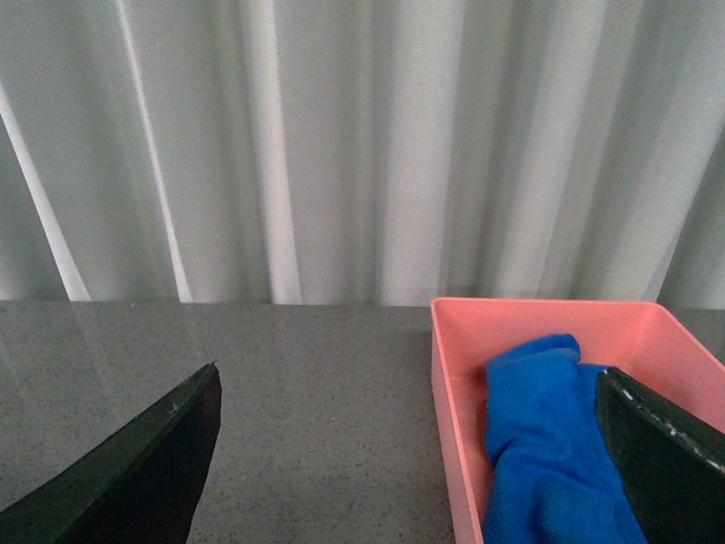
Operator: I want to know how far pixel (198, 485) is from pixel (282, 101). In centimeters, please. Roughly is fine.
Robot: I'd say 49 cm.
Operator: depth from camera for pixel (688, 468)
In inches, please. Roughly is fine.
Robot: The camera is 3 in from pixel (688, 468).
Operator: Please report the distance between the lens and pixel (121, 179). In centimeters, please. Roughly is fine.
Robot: 60 cm.
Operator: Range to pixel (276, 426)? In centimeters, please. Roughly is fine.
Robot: That's 46 cm.
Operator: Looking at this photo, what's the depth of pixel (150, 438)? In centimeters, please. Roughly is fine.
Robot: Depth: 7 cm.
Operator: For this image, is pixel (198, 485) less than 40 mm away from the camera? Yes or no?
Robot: no
